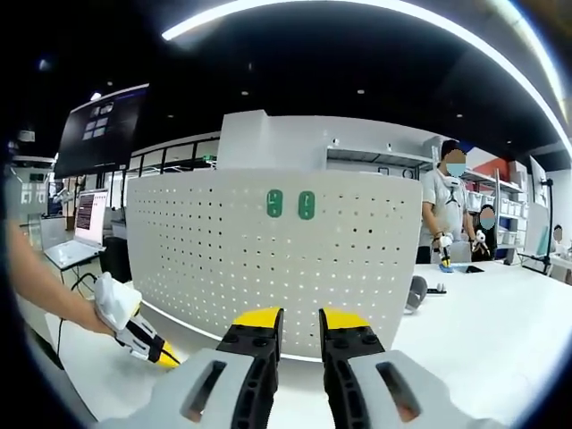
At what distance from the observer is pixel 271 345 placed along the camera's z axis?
0.212 ft

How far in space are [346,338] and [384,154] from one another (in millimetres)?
2499

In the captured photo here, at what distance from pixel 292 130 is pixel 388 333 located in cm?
297.1

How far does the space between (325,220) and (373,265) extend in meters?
0.11

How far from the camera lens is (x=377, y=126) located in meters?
2.54

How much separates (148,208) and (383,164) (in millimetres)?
2884

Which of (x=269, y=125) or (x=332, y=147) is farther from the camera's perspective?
(x=269, y=125)

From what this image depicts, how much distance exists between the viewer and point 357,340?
0.07 meters

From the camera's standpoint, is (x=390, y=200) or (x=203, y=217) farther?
(x=203, y=217)

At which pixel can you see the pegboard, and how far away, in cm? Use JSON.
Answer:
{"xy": [268, 258], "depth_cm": 31.1}

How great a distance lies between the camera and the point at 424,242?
48.21 inches

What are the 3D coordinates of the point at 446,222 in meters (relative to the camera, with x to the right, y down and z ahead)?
(1.146, 0.021, 1.118)

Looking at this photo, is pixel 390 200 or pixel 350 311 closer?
pixel 390 200

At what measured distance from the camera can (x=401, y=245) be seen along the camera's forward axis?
27.3cm

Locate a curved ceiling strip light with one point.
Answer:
[387,5]

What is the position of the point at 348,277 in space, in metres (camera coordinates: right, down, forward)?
(0.083, 0.095, 0.291)

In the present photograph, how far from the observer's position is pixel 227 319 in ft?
1.10

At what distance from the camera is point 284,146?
2787 millimetres

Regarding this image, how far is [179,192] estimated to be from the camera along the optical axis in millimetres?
337
